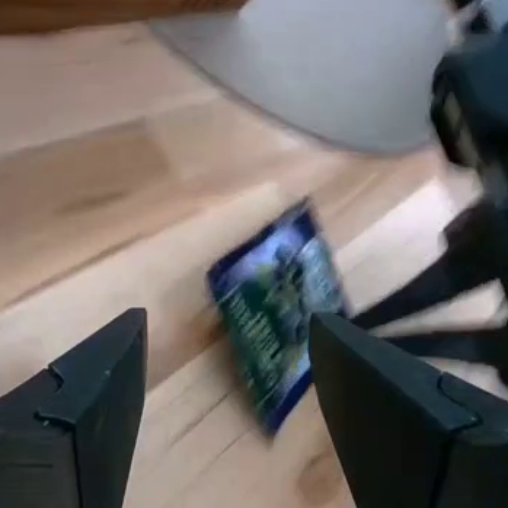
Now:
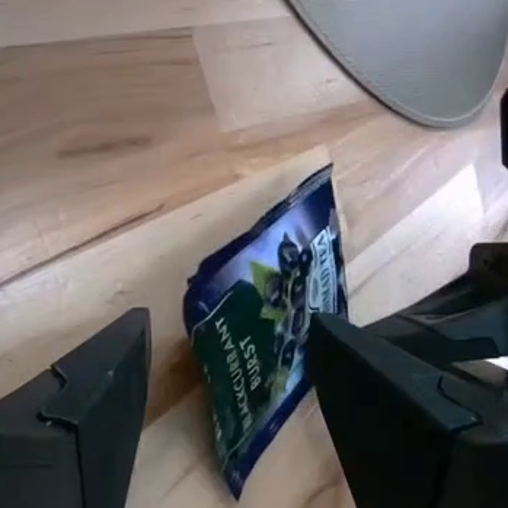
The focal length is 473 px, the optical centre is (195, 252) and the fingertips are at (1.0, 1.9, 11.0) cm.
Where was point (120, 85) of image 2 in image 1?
[96, 161]
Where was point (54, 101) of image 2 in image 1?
[52, 177]
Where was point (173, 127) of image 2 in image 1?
[139, 183]
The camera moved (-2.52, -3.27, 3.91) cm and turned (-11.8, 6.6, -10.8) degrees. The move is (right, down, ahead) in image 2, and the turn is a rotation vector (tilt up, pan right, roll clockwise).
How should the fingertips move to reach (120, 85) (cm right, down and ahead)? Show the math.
Match in image 1: (96, 161)
Lens distortion: small
Without the rotation = (96, 161) rotated by (11.8, -6.6, 10.8) degrees = (59, 25)
Disparity in x = 59 − 120 = -61 px
Pixels from centre = 59 − 195 = -136 px
Depth = (focal length × move right − pixels from centre × move ahead) ÷ disparity = (473 × (-2.52) − (-136) × 3.91) ÷ (-61) = (-1191.96 − (-531.76)) ÷ (-61) = -660.2 ÷ (-61) = 10.8 cm
Right of the camera = (x − centre x) × depth ÷ focal length = (120 − 195) × 10.8 ÷ 473 = -1.7 cm
Down from the camera = (y − centre y) × depth ÷ focal length = (85 − 252) × 10.8 ÷ 473 = -3.8 cm
From the fingertips = (right, down, depth) − fingertips = (-1.7, -3.8, 10.8) − (1.0, 1.9, 11.0) = (-2.7, -5.7, -0.2) cm
If I closed now, would that point be between the fingertips? no
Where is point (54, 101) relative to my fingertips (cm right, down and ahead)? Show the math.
Match in image 1: (52, 177)
Lens distortion: small
Without the rotation = (52, 177) rotated by (11.8, -6.6, 10.8) degrees = (7, 32)
Disparity in y = 32 − 101 = -69 px
Pixels from centre = 32 − 252 = -220 px
Depth = (focal length × move down − pixels from centre × move ahead) ÷ disparity = (473 × (-3.27) − (-220) × 3.91) ÷ (-69) = (-1546.71 − (-860.2)) ÷ (-69) = -686.51 ÷ (-69) = 9.9 cm
Right of the camera = (x − centre x) × depth ÷ focal length = (54 − 195) × 9.9 ÷ 473 = -3.0 cm
Down from the camera = (y − centre y) × depth ÷ focal length = (101 − 252) × 9.9 ÷ 473 = -3.2 cm
From the fingertips = (right, down, depth) − fingertips = (-3.0, -3.2, 9.9) − (1.0, 1.9, 11.0) = (-4.0, -5.1, -1.1) cm
If I closed now, would that point be between the fingertips? no
